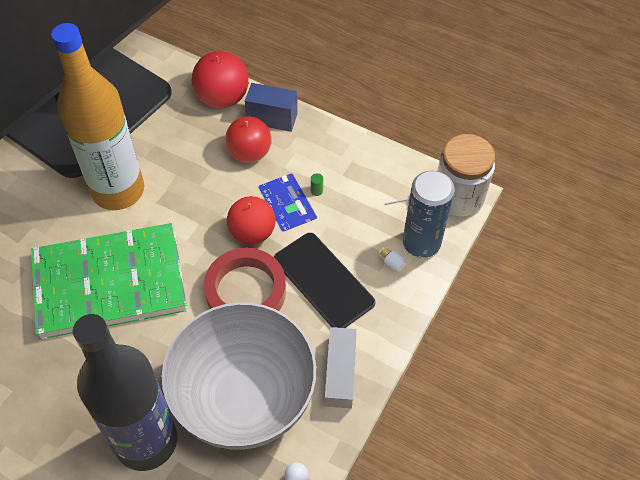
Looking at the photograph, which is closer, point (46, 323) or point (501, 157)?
point (46, 323)

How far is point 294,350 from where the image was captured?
1.04 metres

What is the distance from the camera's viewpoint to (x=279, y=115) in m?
1.25

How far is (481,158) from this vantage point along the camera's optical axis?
1.12m

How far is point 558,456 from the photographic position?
175.8 cm

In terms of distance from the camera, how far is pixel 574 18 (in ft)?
7.96

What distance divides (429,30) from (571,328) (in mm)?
958

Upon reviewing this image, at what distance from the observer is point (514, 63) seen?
7.656ft

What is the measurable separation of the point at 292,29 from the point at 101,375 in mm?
1743

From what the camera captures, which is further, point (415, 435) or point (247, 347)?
point (415, 435)

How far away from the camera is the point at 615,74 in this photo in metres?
2.31

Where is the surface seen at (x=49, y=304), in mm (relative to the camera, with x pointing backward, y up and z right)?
(-1097, -83, -347)

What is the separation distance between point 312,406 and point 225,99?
474mm

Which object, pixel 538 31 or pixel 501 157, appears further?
pixel 538 31

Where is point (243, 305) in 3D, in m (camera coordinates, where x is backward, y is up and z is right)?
(-1.031, -0.079, -0.092)

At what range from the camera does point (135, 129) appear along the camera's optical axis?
1.27 metres

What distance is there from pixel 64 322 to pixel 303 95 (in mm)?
1311
